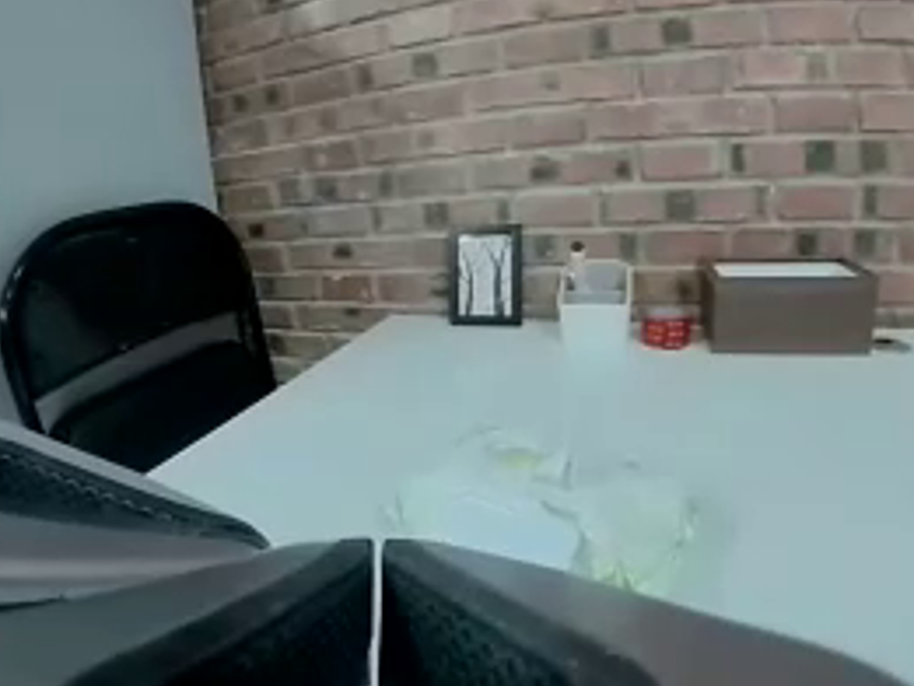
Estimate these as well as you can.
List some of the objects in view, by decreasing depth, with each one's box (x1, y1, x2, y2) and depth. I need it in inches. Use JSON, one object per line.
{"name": "black picture frame", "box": [448, 224, 525, 326], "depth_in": 30.8}
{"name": "black folding chair", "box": [0, 203, 273, 472], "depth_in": 27.0}
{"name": "white plastic container", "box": [557, 259, 634, 357], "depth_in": 27.0}
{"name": "red can", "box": [641, 308, 693, 350], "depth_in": 23.9}
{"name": "brown tissue box", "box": [700, 259, 879, 354], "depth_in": 20.9}
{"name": "crumpled clear plastic bag", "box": [389, 430, 697, 595], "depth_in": 11.0}

